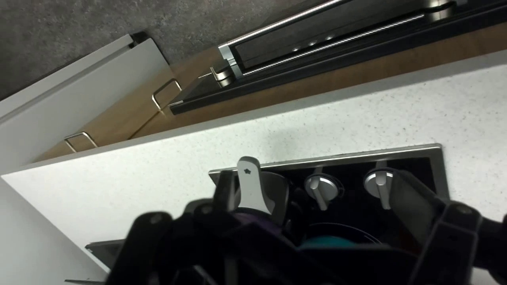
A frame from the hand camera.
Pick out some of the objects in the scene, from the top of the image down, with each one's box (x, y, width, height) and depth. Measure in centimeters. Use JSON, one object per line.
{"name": "wooden cabinet", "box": [37, 23, 470, 138], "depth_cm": 71.0}
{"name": "black stovetop", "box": [86, 144, 363, 124], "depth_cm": 38.2}

